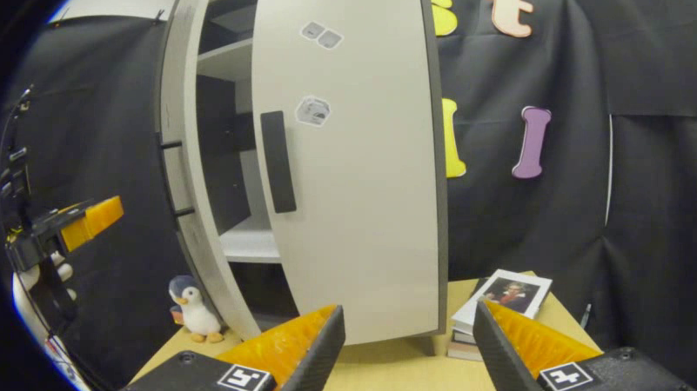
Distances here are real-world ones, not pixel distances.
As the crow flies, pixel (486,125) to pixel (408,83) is 25.2 centimetres.
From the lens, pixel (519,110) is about 32.8 centimetres away.
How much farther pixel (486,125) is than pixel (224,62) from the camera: 14.2 centimetres.
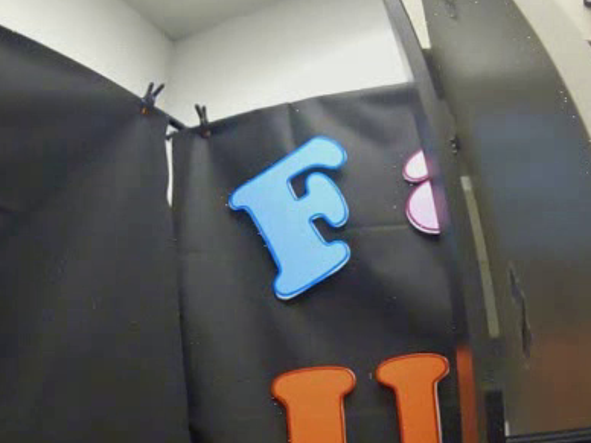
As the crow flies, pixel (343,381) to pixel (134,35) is 132.4 centimetres.
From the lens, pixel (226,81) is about 132.4 centimetres away.
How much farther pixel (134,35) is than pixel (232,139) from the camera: 32.7 centimetres.
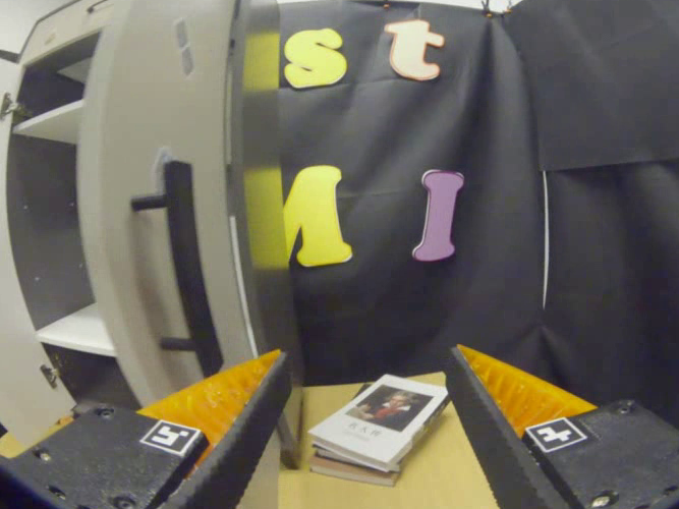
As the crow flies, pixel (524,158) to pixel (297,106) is 29.3 centimetres.
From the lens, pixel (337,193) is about 36.9 centimetres away.
